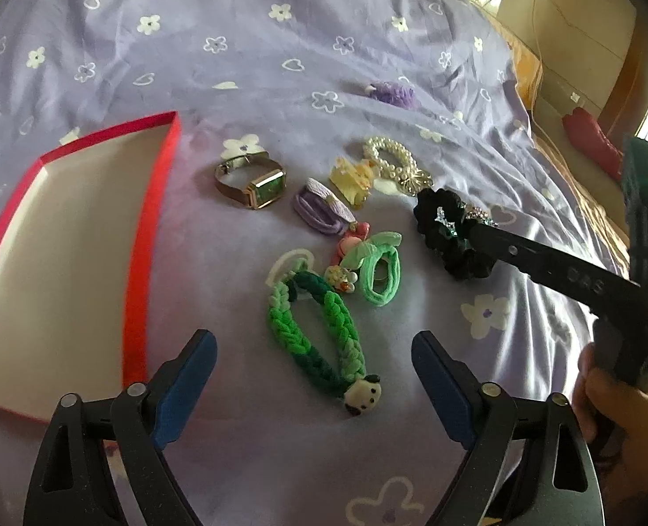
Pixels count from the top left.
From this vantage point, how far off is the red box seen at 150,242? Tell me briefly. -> Maybe 6.0 inches.
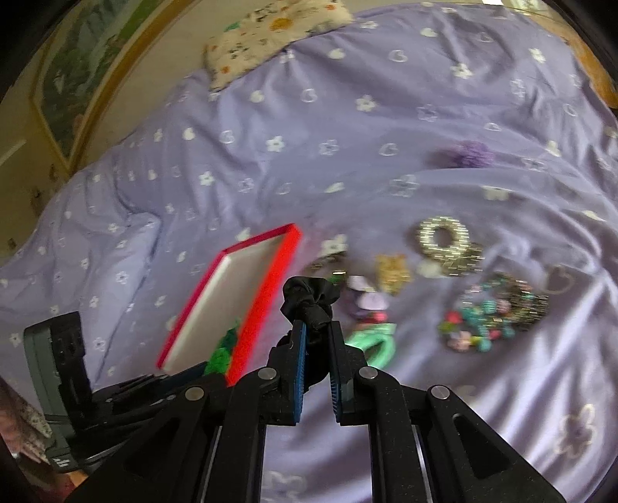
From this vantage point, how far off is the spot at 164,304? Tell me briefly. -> Maybe 19.8 inches.
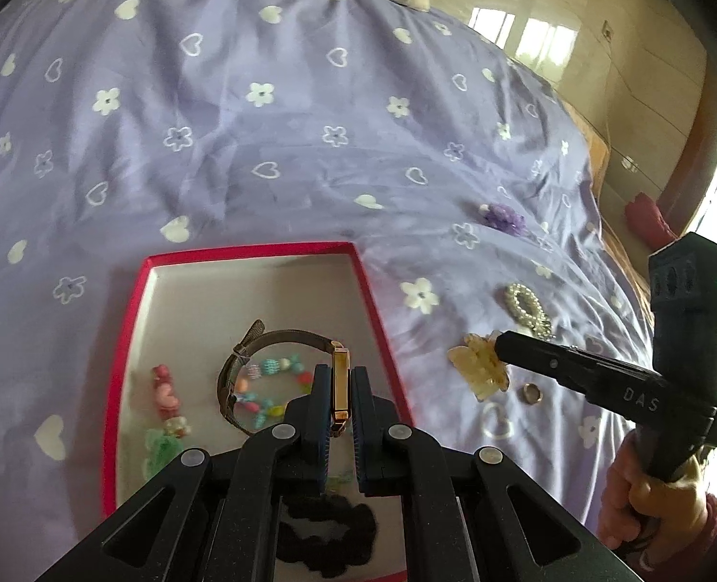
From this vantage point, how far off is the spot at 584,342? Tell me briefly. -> Maybe 13.1 inches.
